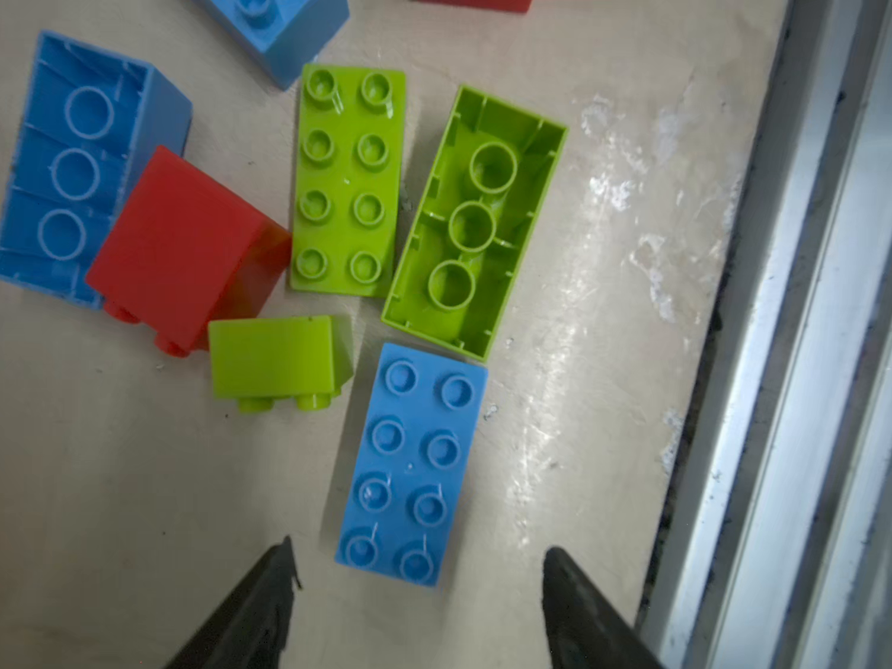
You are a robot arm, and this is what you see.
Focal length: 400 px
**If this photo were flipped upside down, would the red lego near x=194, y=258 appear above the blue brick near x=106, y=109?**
yes

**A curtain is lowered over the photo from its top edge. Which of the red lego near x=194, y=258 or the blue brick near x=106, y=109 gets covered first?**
the blue brick

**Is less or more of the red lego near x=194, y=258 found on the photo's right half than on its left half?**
less

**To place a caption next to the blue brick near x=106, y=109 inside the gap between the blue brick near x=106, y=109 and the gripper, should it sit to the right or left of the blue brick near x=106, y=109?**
right

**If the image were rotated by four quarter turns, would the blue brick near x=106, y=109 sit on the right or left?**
left

